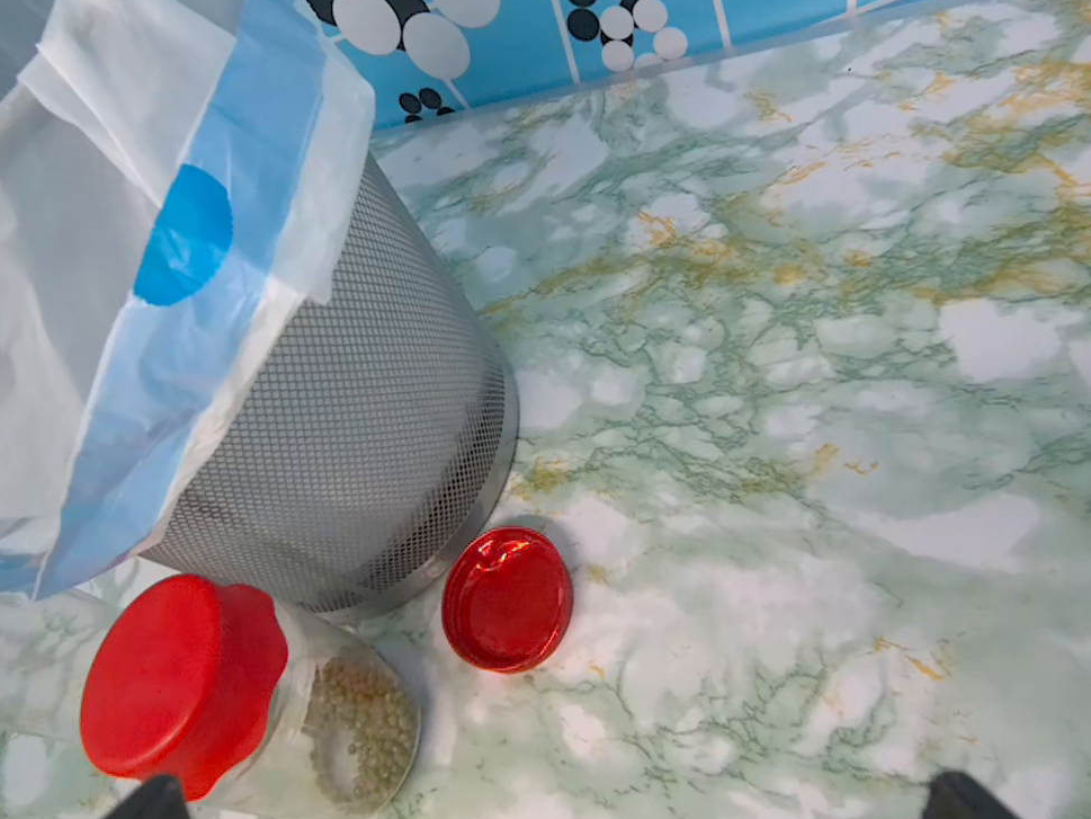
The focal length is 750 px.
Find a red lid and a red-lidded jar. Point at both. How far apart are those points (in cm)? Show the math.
Red lid: pixel (190, 657), depth ≈ 26.2 cm
Red-lidded jar: pixel (242, 699), depth ≈ 26.3 cm
Gap across the image ≈ 2.3 cm
Depth gap = 26.3 − 26.2 = 0.1 cm
Distance = √(gap across the image² + depth gap²) = √(2.3² + 0.1²) = 2.3 cm
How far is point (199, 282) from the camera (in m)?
0.18
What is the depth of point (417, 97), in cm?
64.6
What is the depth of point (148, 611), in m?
0.28
